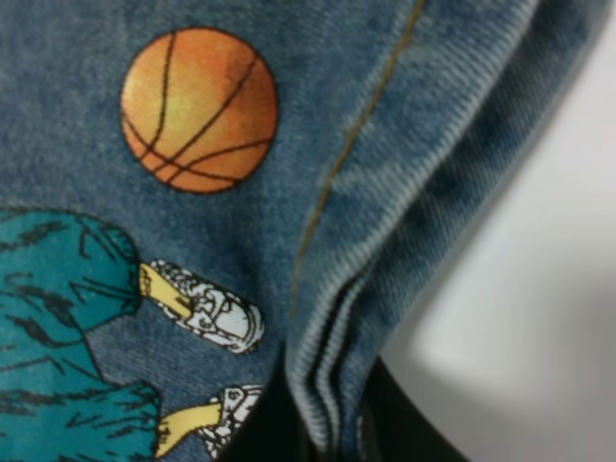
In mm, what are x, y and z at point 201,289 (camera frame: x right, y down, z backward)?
(-22, 11, -116)

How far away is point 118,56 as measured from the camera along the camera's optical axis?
0.110 meters

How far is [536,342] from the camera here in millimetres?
126

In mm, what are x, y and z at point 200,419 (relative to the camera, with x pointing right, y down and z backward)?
(-22, 38, -121)

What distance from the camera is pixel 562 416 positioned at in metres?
0.130

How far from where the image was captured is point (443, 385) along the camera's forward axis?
0.412 ft

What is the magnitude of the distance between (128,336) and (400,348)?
56 millimetres

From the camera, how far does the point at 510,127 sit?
111mm

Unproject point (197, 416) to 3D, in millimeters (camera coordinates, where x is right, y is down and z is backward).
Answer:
(-23, 38, -121)

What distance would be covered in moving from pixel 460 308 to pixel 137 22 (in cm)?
8.4

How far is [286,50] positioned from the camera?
0.111 metres

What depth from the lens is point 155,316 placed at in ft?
0.388

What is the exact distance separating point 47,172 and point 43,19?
0.094 feet

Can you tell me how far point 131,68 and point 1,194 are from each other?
0.118ft

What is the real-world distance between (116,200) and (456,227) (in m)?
0.066

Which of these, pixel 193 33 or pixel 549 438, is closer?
pixel 193 33

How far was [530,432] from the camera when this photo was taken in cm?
13.1

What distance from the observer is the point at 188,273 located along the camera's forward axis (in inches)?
4.57

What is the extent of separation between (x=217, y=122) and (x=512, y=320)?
0.073 metres
